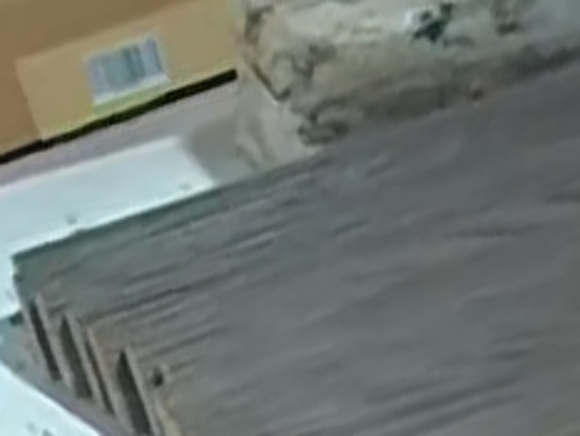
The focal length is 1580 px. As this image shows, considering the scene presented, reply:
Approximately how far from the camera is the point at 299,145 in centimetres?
83.3

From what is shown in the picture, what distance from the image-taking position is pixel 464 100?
32.94 inches

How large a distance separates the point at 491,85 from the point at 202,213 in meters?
0.176

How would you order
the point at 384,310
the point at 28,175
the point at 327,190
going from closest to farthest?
1. the point at 384,310
2. the point at 327,190
3. the point at 28,175

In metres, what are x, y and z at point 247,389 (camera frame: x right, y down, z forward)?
(-0.017, 0.071, 0.656)

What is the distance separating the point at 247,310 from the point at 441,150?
6.49 inches

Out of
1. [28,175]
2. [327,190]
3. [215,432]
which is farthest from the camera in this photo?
[28,175]

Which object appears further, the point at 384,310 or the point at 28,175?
the point at 28,175

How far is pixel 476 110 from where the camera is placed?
83.6 cm

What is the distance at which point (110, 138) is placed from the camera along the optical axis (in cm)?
96.1

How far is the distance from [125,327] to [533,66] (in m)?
0.278

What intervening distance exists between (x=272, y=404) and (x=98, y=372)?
10.6 cm

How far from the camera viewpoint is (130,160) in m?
0.911

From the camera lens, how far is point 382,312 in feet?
2.298

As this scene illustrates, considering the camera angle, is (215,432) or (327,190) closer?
(215,432)

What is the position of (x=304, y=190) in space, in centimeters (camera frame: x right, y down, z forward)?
(0.7, -1.3, 77.9)

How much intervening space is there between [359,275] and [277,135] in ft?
0.453

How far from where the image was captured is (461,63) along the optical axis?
83.2 cm

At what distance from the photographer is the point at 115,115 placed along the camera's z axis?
96.8cm

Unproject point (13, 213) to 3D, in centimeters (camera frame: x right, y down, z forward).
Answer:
(-15.3, -0.3, 88.9)

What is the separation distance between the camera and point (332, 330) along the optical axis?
2.240 feet

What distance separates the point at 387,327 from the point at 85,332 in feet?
0.452
